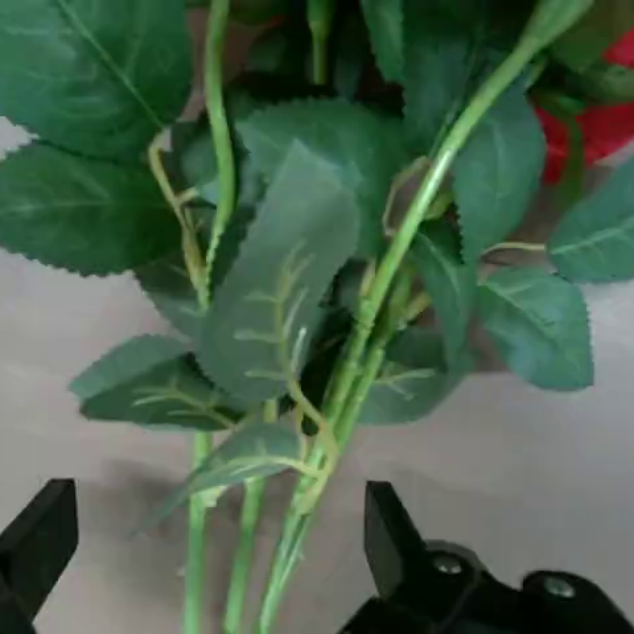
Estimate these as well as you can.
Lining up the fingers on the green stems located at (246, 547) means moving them 0.3 inches right and 1.0 inches down.
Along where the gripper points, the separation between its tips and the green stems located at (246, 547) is 0.5 inches.
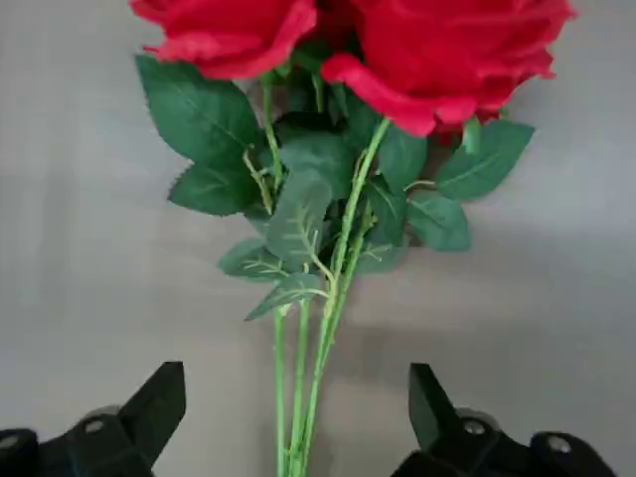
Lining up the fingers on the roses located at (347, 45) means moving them 0.8 inches right and 5.1 inches up.
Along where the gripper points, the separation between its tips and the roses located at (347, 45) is 0.6 inches.
